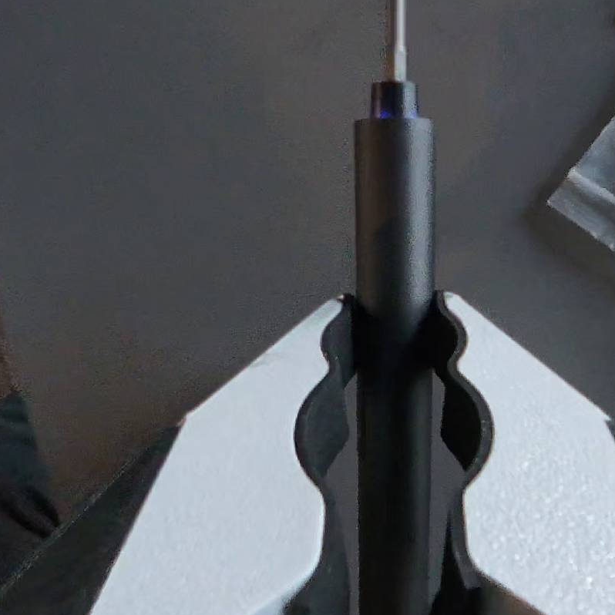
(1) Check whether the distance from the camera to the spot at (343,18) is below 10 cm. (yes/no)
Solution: No.
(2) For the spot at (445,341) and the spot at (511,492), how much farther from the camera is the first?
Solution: Around 4.4 cm.
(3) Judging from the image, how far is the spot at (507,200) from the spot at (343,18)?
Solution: Around 7.0 cm.
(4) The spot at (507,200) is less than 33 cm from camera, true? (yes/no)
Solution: Yes.
